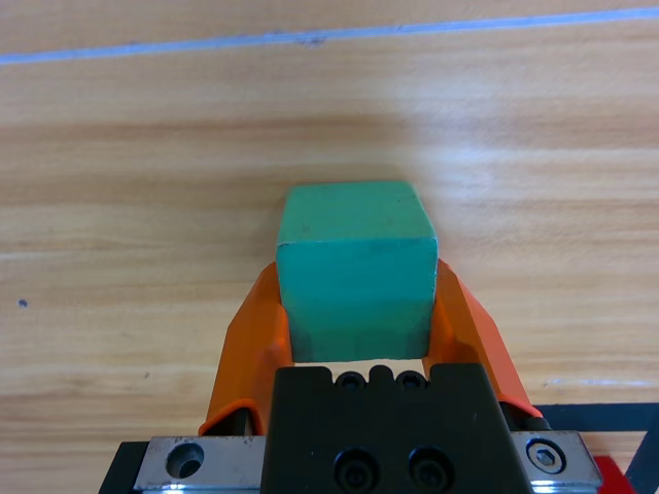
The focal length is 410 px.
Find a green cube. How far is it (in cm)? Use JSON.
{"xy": [357, 246], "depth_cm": 10.2}
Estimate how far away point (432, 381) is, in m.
0.077
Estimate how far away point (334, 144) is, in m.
0.128
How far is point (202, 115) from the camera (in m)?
0.125
